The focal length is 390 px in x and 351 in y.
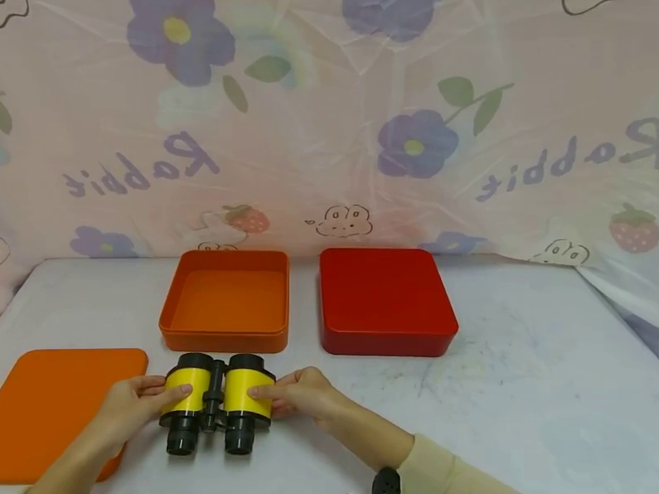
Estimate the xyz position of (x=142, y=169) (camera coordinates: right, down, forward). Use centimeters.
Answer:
(-26.2, -12.1, 51.6)

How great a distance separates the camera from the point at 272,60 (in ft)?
1.341

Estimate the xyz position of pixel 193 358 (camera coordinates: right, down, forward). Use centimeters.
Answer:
(-17.5, 16.1, 48.2)

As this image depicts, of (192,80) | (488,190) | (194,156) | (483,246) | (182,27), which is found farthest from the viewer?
(483,246)

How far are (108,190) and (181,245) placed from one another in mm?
160

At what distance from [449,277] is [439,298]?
0.156 metres

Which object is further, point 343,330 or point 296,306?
point 296,306

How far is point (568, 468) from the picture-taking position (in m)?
0.476

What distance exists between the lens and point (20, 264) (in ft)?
2.006

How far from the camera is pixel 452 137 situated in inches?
20.05

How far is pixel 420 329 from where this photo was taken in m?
0.563

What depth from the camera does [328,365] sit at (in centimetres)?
55.2

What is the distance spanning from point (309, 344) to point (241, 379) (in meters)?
0.142

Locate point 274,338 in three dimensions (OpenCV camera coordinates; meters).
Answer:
(-0.080, 0.148, 0.555)

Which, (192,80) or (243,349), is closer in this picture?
(192,80)

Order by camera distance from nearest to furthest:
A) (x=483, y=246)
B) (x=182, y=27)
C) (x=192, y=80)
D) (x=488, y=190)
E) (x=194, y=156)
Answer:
(x=182, y=27)
(x=192, y=80)
(x=194, y=156)
(x=488, y=190)
(x=483, y=246)

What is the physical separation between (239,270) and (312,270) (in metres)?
0.137

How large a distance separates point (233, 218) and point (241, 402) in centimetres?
30.5

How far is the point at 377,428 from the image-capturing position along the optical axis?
393 mm

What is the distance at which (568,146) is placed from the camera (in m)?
0.581

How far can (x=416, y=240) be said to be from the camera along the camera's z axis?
67.2cm

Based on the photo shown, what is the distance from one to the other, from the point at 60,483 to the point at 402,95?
54.9cm
